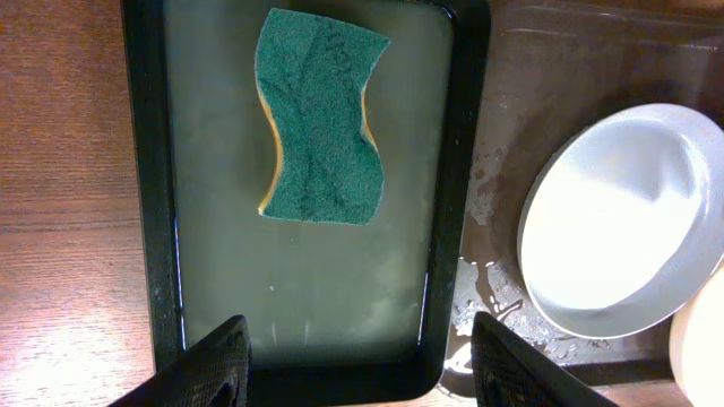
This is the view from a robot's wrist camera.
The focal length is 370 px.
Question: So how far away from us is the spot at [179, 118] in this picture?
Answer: It's 221 millimetres away.

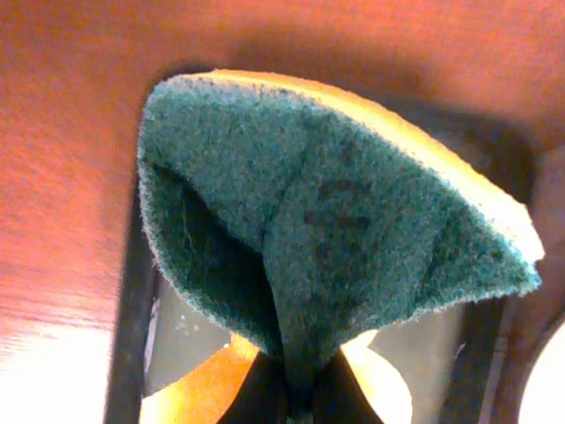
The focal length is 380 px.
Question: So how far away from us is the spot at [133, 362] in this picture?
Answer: It's 214 millimetres away.

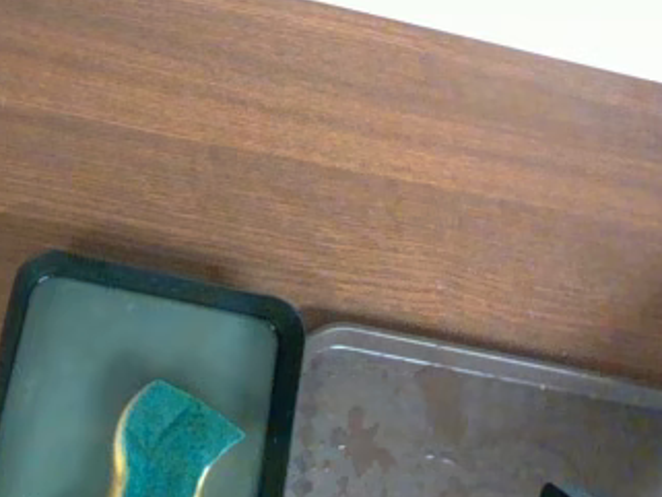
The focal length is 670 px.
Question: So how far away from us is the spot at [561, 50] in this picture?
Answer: It's 649 millimetres away.

